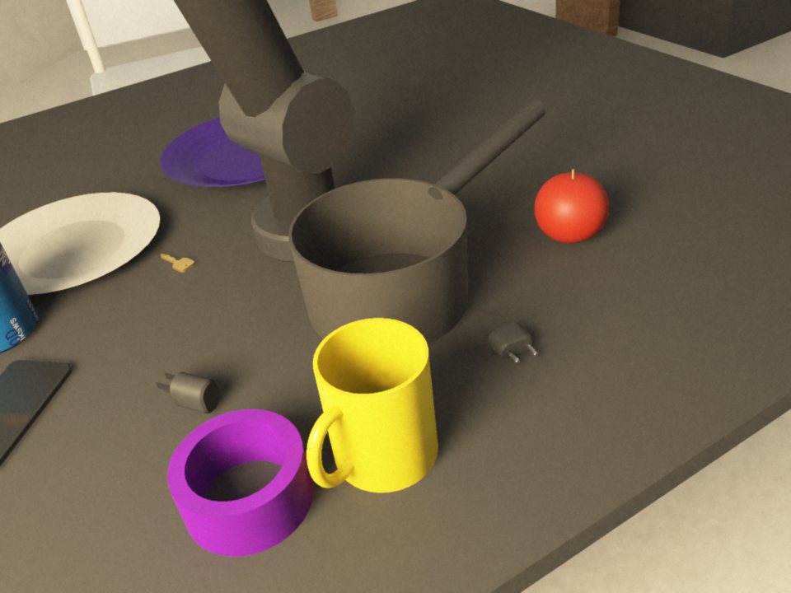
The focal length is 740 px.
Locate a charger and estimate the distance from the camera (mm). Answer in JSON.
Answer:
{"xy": [192, 391], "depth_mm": 644}

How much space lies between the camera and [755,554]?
120.0 cm

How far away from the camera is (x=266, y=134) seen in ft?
2.45

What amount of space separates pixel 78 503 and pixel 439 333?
34.2cm

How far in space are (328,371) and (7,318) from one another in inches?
14.95

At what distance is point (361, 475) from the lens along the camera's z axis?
0.57 metres

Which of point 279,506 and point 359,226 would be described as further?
point 359,226

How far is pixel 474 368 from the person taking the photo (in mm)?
672

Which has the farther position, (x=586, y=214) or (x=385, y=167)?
(x=385, y=167)

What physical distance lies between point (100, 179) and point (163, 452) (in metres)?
0.56

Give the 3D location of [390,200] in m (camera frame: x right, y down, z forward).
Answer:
(-0.006, -0.101, 0.783)

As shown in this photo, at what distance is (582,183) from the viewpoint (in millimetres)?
771

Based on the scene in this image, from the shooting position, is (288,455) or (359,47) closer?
(288,455)

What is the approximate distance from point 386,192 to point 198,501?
0.38 meters

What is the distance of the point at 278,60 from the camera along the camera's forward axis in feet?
2.33

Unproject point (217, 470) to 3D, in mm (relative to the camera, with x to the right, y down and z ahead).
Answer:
(-144, 141, 599)

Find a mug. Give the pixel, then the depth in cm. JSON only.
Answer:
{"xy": [376, 423], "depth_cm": 52.6}

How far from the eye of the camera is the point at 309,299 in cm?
70.4

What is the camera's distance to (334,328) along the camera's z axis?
69.7cm
